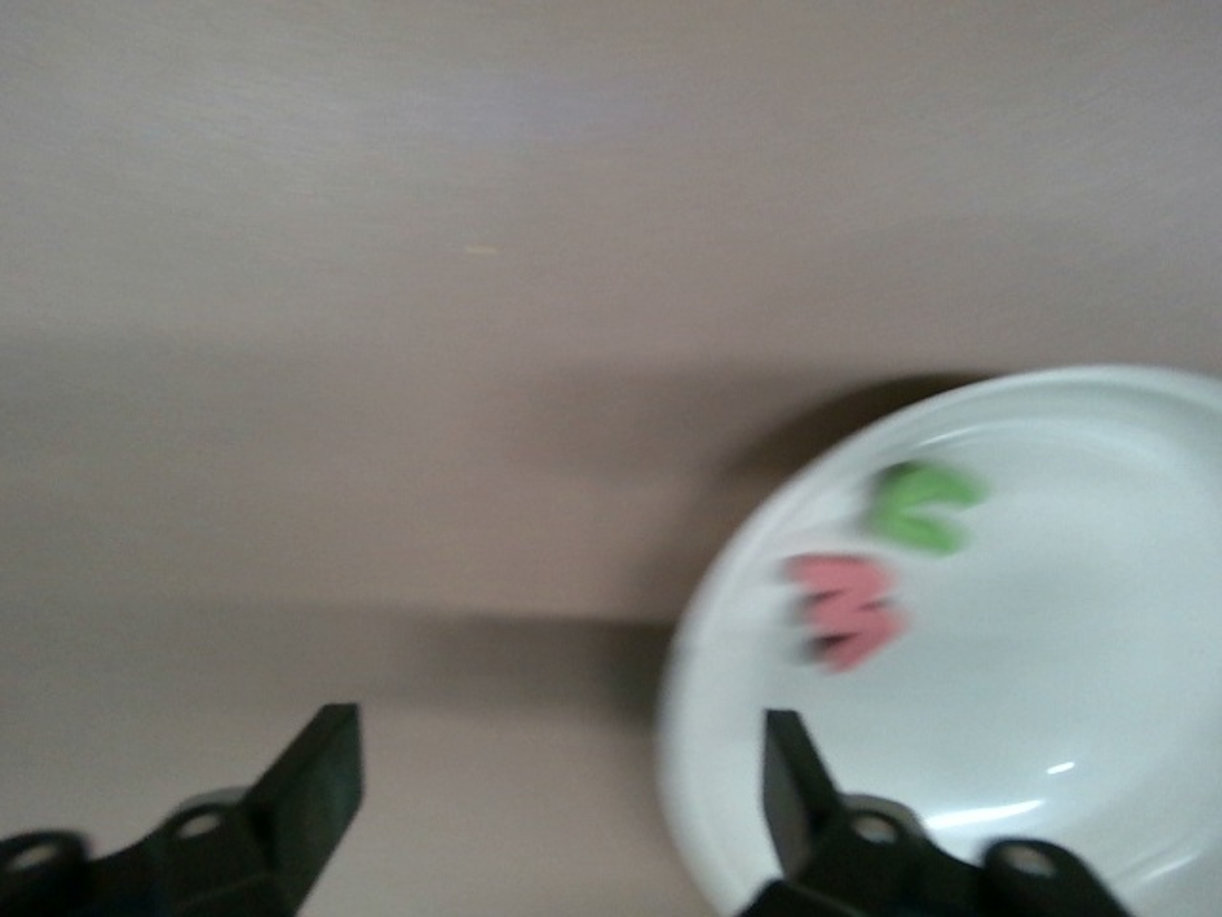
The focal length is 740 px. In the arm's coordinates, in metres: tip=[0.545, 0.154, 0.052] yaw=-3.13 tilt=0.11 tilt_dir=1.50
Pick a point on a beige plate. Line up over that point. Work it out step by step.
Beige plate: pixel (1089, 669)
Spot straight below the gripper: (579, 618)
Gap right in the image ≈ 0.152 m
Gap up in the image ≈ -0.016 m
Image right, in the arm's axes = (cos(yaw), sin(yaw)) = (cos(-3.13), sin(-3.13)) = (-1.000, -0.012)
Image up, in the arm's axes = (-sin(yaw), cos(yaw)) = (0.012, -1.000)
Move = gap right * image right + gap up * image up = 0.152 * (-1.000, -0.012) + (-0.016) * (0.012, -1.000) = (-0.152, 0.014) m
Target = tip + move = (0.545, 0.154) + (-0.152, 0.014) = (0.393, 0.168) m
Distance to move = sqrt((-0.152)^2 + 0.014^2) = 0.153 m
Lined up to begin with (within 0.02 m)? 0.153 >= 0.02, so no
